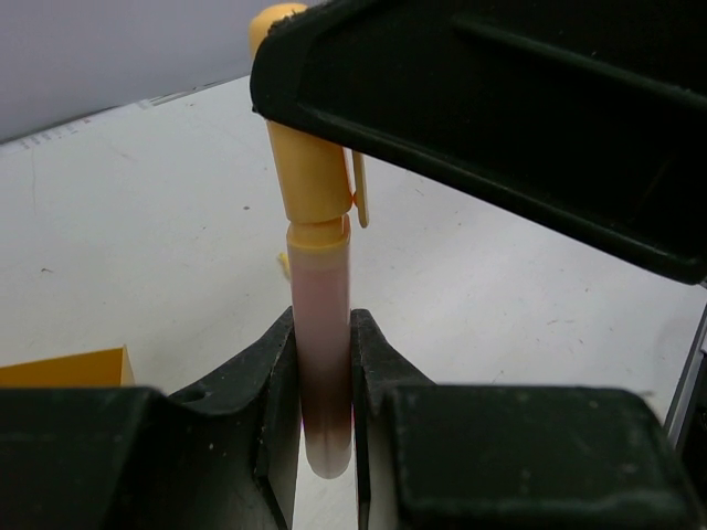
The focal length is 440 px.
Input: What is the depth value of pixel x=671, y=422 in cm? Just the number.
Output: 44.0
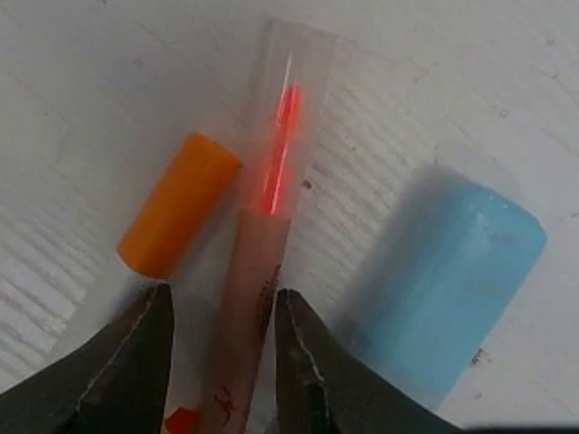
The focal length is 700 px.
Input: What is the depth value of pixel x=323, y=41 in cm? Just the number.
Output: 14.6
